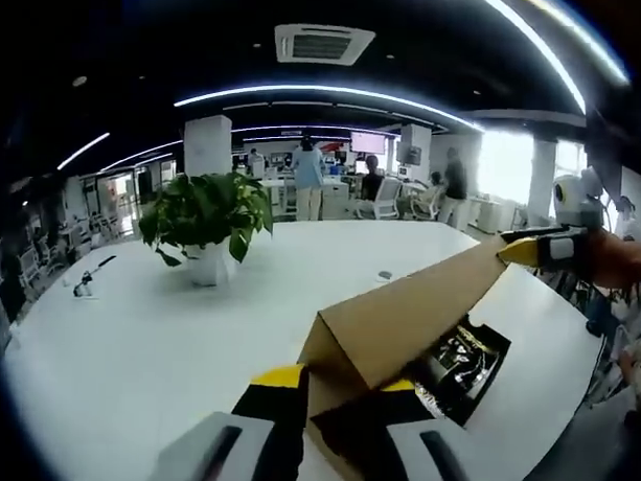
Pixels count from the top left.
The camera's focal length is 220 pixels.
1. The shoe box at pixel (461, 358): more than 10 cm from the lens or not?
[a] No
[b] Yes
[b] Yes
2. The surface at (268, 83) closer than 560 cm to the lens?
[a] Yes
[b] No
[a] Yes
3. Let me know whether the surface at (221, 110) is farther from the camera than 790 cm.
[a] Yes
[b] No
[b] No
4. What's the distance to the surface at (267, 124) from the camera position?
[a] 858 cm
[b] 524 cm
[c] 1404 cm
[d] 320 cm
[b] 524 cm
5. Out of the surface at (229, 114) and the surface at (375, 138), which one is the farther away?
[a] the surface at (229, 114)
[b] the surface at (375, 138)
[a] the surface at (229, 114)
